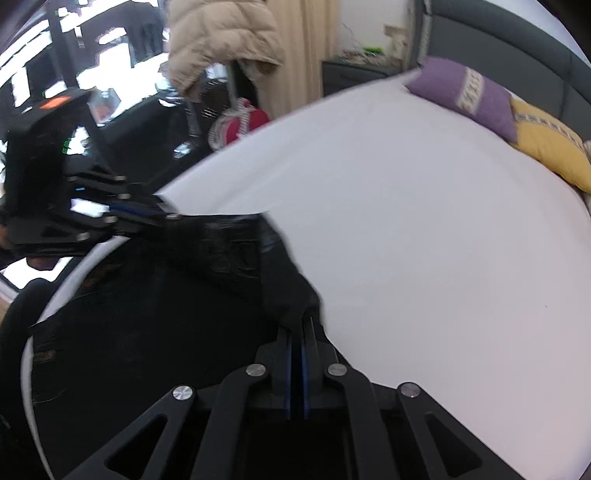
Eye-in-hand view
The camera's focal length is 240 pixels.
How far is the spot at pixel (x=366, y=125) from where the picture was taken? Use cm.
Approximately 45.2 cm
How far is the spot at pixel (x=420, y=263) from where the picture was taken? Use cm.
Approximately 24.9 cm
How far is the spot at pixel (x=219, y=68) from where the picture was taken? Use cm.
Approximately 110.5 cm
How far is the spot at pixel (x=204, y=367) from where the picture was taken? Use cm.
Approximately 17.3 cm
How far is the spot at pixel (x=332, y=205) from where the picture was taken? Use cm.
Approximately 31.0 cm
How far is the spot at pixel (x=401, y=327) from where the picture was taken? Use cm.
Approximately 20.8 cm
